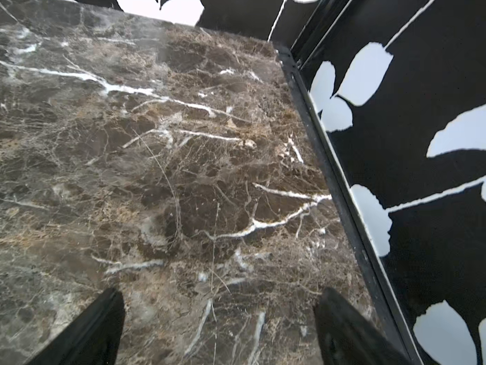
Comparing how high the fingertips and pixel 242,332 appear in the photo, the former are higher.
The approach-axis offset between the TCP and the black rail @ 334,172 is 24.4 cm.
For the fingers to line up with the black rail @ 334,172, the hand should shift 17.3 cm right.
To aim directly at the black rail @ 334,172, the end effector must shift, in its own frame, down.
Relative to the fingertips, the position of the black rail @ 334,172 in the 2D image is higher.
